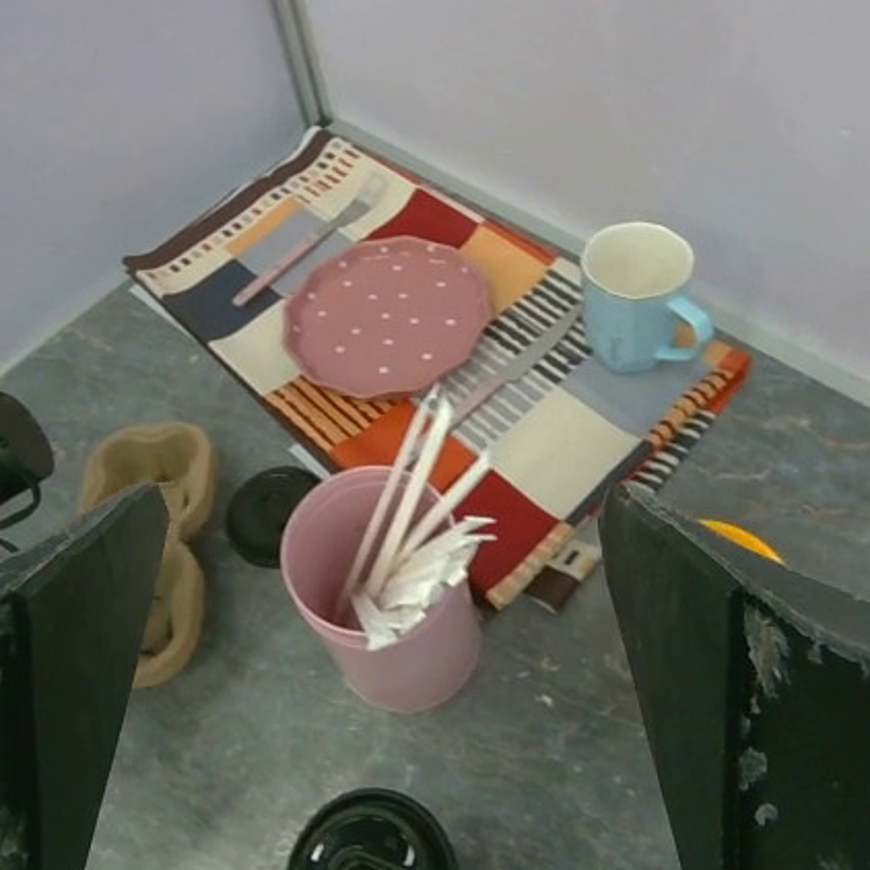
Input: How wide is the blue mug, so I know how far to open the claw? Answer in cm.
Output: 8.2 cm.
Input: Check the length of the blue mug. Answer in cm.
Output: 11.8 cm.
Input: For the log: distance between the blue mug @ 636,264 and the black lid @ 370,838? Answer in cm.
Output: 45.2 cm.
